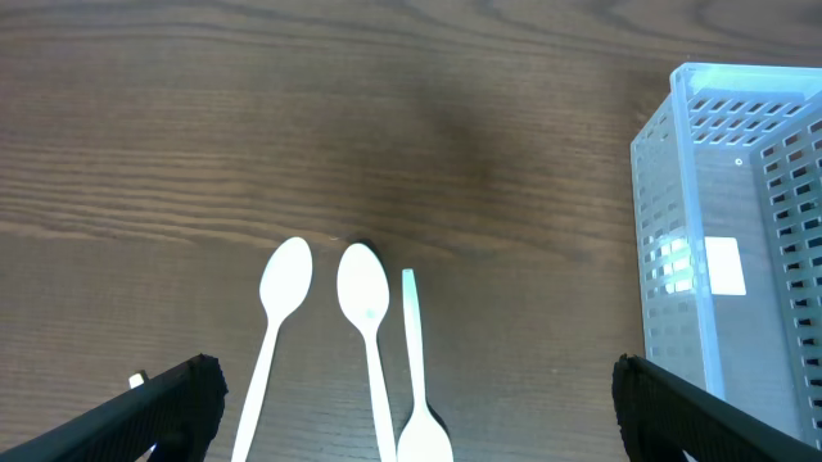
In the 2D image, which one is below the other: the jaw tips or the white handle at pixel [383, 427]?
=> the white handle at pixel [383, 427]
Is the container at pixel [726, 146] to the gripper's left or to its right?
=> right
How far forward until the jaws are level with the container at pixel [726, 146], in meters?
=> 0.271
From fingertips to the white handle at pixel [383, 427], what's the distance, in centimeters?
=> 22.5
